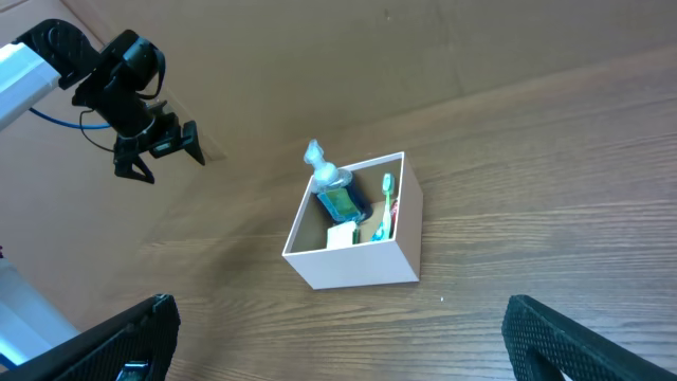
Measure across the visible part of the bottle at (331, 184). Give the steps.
True size ≈ 7.4 cm
Opposite edges: (317, 196), (349, 171)
Size in the image = sqrt((349 - 317)^2 + (196 - 171)^2) = 41 px
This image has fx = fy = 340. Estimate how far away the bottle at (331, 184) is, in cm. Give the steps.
Distance = focal length * true size / size in the image = 340 * 7.4 / 41 = 61.4 cm
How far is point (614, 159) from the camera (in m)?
0.496
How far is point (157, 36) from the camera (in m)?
0.933
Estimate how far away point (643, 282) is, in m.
0.371
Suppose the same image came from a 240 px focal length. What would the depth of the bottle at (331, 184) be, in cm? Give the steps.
Distance = focal length * true size / size in the image = 240 * 7.4 / 41 = 43.3 cm
